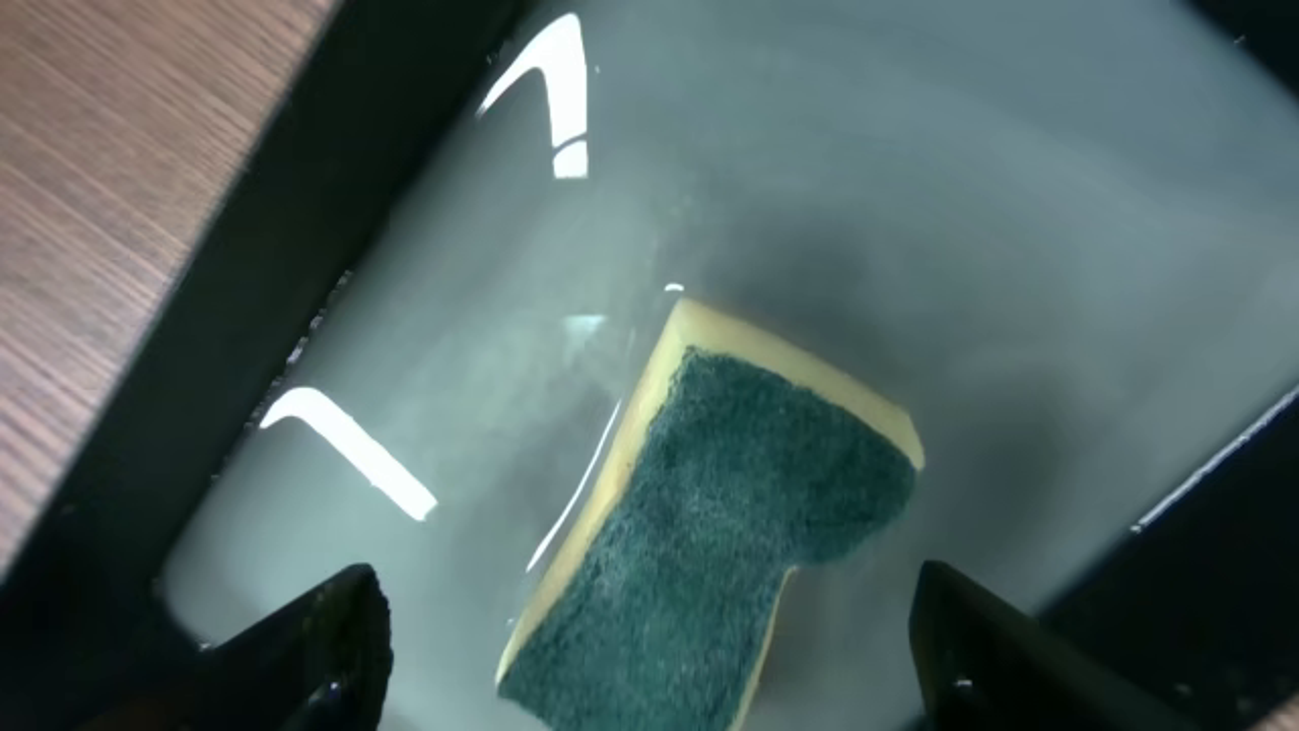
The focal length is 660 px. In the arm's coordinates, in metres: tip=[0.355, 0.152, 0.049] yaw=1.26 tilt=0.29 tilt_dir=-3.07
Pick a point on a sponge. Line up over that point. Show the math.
Sponge: pixel (764, 459)
Going straight down, the gripper lands at: (663, 514)
Error right in the picture ~ 0.019 m
Error up in the picture ~ 0.013 m
Picture right, in the arm's axes = (cos(yaw), sin(yaw)) = (cos(1.26), sin(1.26)) = (0.306, 0.952)
Picture up, in the arm's axes = (-sin(yaw), cos(yaw)) = (-0.952, 0.306)
Move = error right * picture right + error up * picture up = 0.019 * (0.306, 0.952) + 0.013 * (-0.952, 0.306) = (-0.007, 0.022) m
New position = tip + move = (0.355, 0.152) + (-0.007, 0.022) = (0.348, 0.174) m
Distance to move = sqrt((-0.007)**2 + 0.022**2) = 0.023 m
Lined up before moving (within 0.02 m)? 0.023 >= 0.02, so no
